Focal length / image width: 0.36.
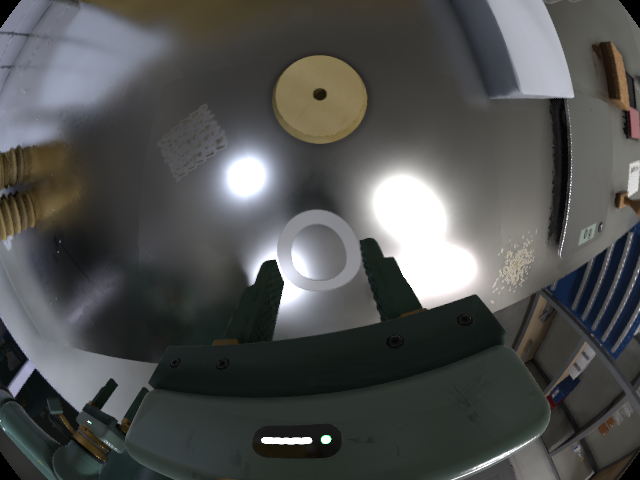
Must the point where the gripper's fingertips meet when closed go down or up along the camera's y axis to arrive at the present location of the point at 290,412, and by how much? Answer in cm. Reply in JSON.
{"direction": "down", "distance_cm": 2.3}

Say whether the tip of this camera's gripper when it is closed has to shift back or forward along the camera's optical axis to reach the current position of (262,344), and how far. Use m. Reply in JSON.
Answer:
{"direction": "back", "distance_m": 0.088}

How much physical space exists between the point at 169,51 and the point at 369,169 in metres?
0.207

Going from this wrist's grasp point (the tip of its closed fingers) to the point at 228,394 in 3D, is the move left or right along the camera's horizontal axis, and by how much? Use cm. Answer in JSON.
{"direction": "left", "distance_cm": 2.5}

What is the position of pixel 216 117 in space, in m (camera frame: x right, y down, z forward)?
(-0.082, -0.097, 0.152)

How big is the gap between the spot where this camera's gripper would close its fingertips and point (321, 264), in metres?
0.052

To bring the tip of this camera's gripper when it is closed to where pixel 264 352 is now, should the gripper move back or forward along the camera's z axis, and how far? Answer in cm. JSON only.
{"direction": "back", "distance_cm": 9.1}

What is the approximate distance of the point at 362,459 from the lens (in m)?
0.028

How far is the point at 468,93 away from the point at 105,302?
0.512 m

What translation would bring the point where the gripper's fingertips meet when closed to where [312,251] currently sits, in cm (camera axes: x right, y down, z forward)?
(-0.7, -0.5, 4.6)

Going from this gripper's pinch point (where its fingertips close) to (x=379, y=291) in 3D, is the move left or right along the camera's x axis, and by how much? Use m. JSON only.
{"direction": "right", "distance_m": 0.025}

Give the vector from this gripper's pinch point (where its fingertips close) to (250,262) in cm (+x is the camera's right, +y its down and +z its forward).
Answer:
(-6.3, 0.6, 5.1)

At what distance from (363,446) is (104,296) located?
0.386m

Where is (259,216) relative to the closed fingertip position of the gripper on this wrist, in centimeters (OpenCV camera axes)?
(-5.0, -3.4, 3.3)

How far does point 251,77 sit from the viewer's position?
0.140 meters

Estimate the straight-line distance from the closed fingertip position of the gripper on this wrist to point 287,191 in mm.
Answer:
64

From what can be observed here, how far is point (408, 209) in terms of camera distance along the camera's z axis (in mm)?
183

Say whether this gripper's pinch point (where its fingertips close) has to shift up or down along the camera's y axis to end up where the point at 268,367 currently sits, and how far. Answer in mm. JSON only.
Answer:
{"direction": "down", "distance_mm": 20}

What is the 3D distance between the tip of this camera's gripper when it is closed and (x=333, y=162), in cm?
7.6

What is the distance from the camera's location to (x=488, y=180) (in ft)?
0.559
